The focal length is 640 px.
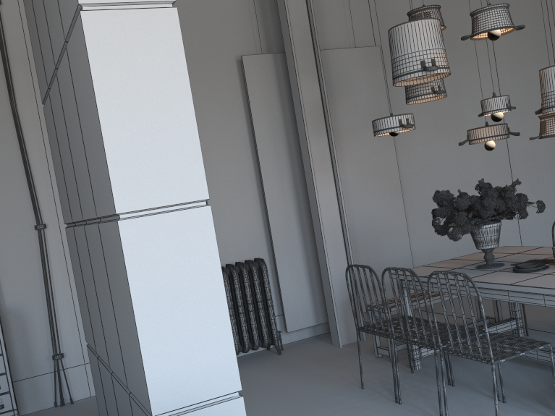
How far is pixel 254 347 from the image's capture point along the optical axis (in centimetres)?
628

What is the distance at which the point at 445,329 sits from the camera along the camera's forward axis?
14.6ft

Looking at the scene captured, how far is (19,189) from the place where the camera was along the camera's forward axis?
574cm

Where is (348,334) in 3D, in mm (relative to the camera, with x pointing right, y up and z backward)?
(703, -1256, -6326)

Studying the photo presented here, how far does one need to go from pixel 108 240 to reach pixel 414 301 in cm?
341

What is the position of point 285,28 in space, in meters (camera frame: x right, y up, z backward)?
(0.08, 1.71, -6.19)

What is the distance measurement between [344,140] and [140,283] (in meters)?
4.67

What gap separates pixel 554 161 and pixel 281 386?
517 cm

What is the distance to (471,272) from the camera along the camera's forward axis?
466cm

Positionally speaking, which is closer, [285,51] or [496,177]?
[285,51]

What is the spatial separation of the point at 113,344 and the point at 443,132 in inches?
217

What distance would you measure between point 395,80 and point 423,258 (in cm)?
335

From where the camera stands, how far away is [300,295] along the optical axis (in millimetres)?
6633

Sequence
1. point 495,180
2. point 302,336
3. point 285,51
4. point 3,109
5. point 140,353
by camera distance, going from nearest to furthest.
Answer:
point 140,353 → point 3,109 → point 285,51 → point 302,336 → point 495,180

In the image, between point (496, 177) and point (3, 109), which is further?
point (496, 177)

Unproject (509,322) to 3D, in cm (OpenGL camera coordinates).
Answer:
(202, -100, -556)

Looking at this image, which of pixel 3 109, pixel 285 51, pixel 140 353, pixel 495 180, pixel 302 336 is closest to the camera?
pixel 140 353

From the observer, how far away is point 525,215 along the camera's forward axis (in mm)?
4649

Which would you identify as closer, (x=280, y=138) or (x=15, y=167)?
(x=15, y=167)

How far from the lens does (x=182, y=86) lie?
2.64m

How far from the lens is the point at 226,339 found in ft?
8.77

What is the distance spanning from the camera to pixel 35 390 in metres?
5.71

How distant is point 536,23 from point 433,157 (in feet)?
7.98
